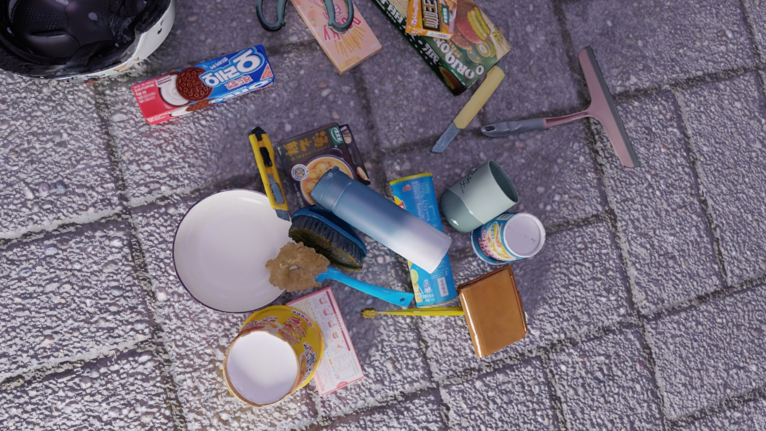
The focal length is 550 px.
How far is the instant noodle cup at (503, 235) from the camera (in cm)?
90.4
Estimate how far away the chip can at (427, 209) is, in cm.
89.5
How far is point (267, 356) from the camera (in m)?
0.746
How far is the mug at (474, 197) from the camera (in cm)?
90.4
